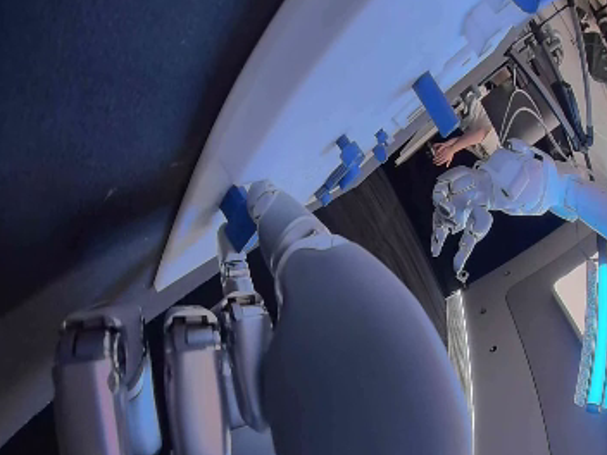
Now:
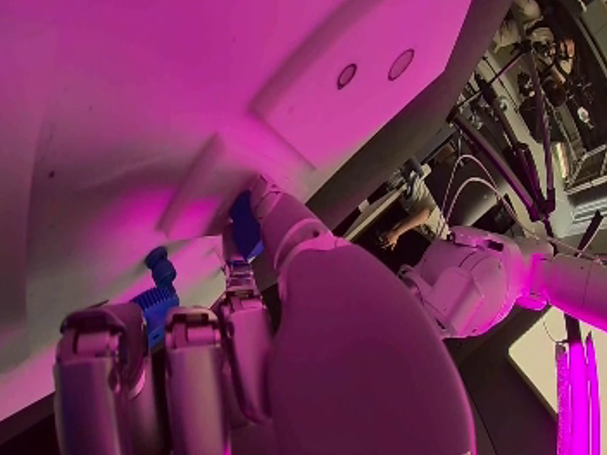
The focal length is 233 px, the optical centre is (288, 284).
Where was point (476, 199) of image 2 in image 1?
[528, 125]
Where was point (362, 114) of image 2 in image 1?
[459, 73]
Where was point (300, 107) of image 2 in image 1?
[445, 76]
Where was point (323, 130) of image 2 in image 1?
[445, 81]
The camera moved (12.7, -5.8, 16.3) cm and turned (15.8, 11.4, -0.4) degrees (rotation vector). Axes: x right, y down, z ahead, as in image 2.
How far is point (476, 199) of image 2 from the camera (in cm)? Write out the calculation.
In image 1: (528, 125)
Lens distortion: too large to triangulate
Estimated depth ≈ 105.4 cm
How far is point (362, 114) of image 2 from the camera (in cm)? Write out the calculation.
In image 1: (459, 73)
Lens distortion: too large to triangulate
Estimated depth ≈ 14.2 cm
